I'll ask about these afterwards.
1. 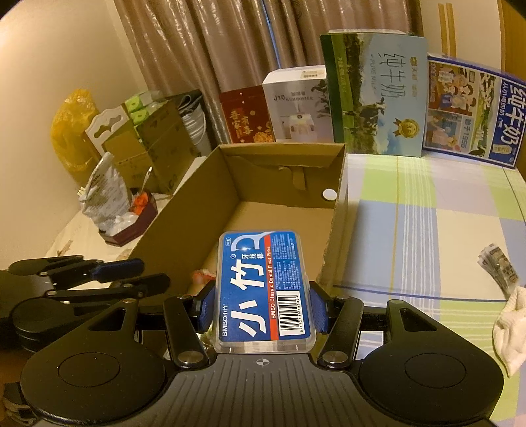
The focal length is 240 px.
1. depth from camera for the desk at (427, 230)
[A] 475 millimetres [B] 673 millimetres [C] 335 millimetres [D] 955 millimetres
[C] 335 millimetres
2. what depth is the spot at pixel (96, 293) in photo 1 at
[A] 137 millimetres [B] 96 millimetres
[A] 137 millimetres
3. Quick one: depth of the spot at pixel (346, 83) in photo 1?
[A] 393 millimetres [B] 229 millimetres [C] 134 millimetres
[A] 393 millimetres
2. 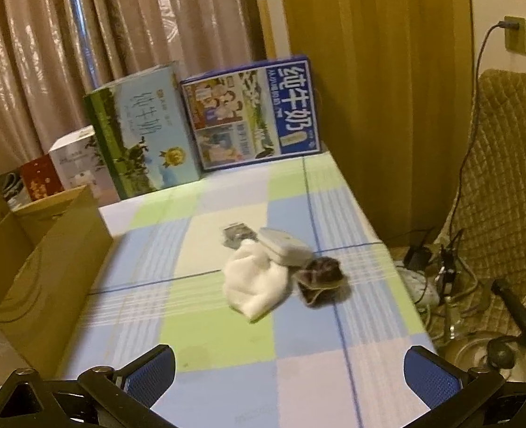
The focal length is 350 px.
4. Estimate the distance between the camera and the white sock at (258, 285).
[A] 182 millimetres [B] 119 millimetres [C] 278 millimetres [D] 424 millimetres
[D] 424 millimetres
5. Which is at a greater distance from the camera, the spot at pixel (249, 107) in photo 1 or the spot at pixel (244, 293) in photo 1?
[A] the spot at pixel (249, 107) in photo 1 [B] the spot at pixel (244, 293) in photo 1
[A] the spot at pixel (249, 107) in photo 1
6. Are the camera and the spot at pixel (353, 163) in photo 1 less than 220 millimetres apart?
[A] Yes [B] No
[B] No
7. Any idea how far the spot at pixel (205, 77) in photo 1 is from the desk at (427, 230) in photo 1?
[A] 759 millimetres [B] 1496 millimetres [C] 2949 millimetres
[B] 1496 millimetres
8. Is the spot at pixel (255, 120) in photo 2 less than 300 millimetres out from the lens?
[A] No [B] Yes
[A] No
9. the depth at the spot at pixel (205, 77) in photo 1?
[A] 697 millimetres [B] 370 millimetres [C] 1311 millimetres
[C] 1311 millimetres
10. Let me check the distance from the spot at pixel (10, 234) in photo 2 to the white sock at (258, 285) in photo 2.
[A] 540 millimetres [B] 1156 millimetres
[A] 540 millimetres
